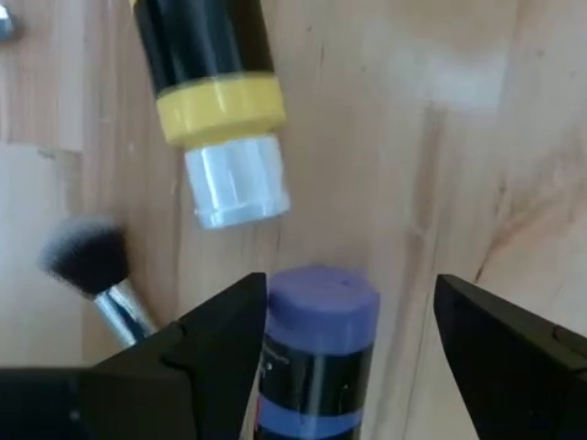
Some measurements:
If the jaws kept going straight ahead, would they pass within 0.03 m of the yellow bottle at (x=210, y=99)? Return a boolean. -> false
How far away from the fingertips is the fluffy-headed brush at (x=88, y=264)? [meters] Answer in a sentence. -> The fluffy-headed brush at (x=88, y=264) sits 0.090 m from the gripper's fingertips.
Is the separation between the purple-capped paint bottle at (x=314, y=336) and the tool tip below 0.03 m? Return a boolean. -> true
